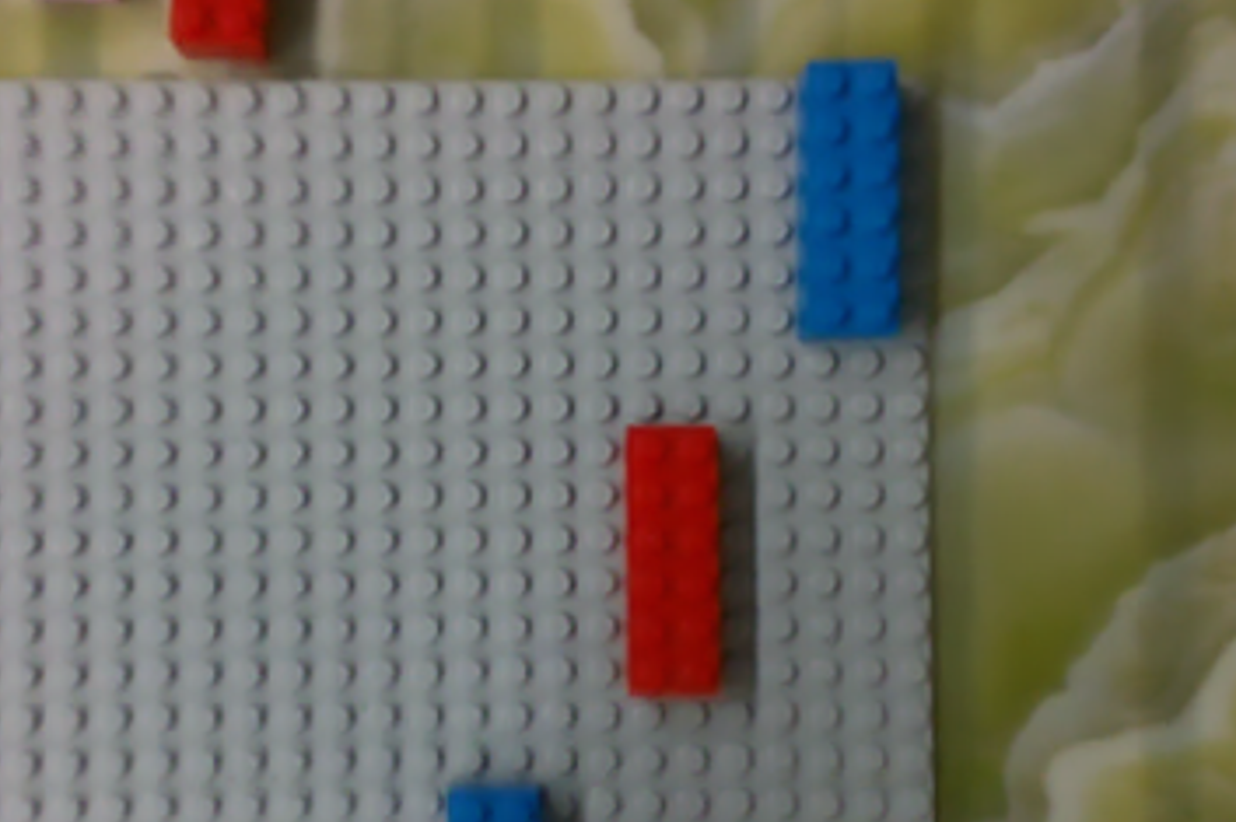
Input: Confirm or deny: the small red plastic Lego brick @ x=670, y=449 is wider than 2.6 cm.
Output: no
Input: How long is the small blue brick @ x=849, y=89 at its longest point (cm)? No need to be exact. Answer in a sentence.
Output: The estimated length of the small blue brick @ x=849, y=89 is 5 cm.
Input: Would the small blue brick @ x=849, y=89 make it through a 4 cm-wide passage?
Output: yes
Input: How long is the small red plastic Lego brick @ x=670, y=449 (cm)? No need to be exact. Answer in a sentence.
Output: The span of the small red plastic Lego brick @ x=670, y=449 along its longest direction is 5 cm.
